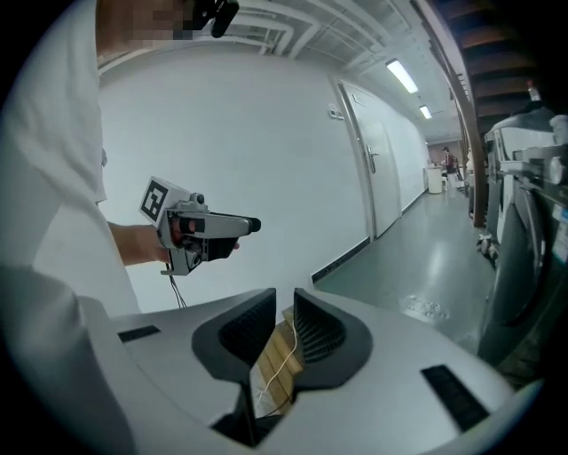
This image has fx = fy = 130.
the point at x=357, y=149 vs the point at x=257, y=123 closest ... The point at x=257, y=123.
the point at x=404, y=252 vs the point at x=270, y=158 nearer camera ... The point at x=270, y=158.
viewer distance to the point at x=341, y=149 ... 116.6 cm.
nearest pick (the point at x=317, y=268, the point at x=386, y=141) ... The point at x=317, y=268.
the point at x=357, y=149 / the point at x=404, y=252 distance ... 118.7 cm.
